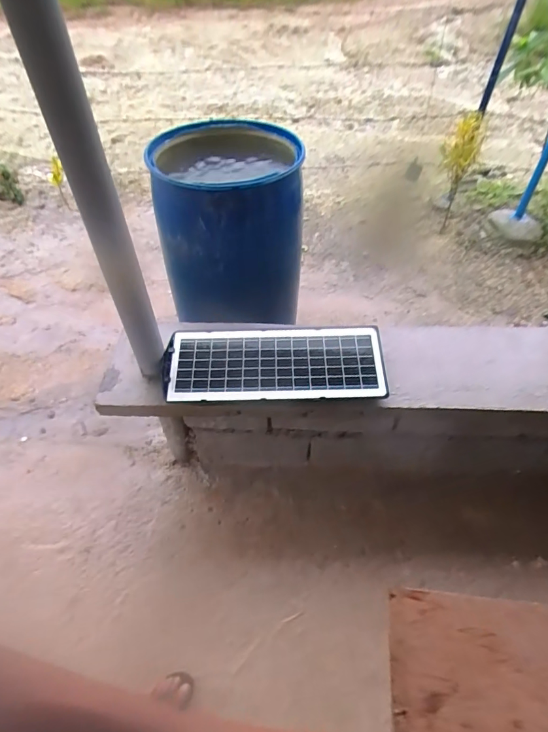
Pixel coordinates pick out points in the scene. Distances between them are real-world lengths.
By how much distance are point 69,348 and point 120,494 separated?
2.932 feet

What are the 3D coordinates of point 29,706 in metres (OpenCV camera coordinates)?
(-0.168, 0.235, 0.294)

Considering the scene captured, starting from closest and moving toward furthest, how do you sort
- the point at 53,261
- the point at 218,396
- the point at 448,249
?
the point at 218,396, the point at 53,261, the point at 448,249

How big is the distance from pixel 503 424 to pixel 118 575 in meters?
1.32

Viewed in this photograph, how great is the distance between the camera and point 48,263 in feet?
7.91

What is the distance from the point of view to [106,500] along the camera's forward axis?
1488mm

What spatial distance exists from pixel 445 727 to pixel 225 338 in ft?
3.44

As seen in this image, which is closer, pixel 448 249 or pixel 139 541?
pixel 139 541

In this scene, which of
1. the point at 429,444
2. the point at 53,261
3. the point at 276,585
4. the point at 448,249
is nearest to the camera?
the point at 276,585

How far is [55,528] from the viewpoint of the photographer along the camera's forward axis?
1443 mm

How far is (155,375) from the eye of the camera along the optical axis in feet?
4.15

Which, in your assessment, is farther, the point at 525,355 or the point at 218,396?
the point at 525,355

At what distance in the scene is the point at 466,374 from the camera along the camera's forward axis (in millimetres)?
1260

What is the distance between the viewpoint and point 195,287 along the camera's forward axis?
1.68 metres

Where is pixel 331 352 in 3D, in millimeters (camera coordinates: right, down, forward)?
(169, -40, 1258)

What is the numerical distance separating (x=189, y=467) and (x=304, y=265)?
1.50 meters

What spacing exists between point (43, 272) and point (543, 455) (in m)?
2.58

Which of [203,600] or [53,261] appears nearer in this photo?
[203,600]

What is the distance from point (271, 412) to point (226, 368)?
0.598 feet

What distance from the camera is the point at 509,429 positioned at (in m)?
1.39

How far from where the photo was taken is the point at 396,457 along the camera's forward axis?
1.48 metres

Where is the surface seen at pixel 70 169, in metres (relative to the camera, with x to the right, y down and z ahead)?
(-0.368, -0.355, 0.771)

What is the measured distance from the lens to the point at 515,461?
1.54 m
